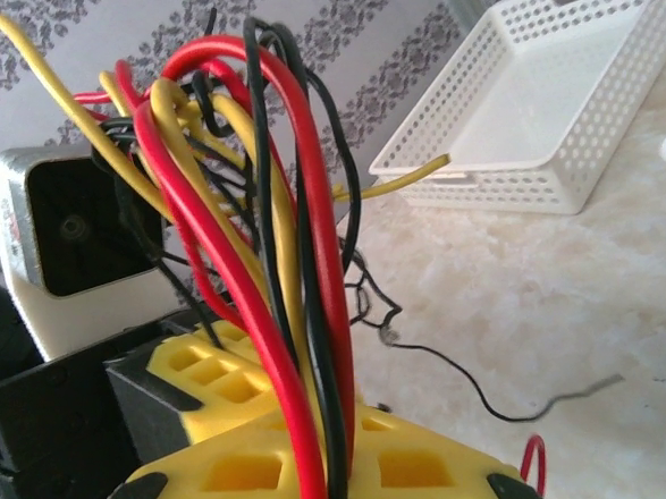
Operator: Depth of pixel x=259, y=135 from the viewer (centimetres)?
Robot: 7.1 centimetres
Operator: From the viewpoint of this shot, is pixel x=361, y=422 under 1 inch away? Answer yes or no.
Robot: no
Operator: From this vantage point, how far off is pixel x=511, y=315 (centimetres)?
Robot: 39.6 centimetres
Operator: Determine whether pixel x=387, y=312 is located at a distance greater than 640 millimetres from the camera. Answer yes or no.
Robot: no
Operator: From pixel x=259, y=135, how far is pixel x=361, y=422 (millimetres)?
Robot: 54 millimetres
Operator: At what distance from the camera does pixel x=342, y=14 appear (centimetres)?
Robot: 70.4 centimetres
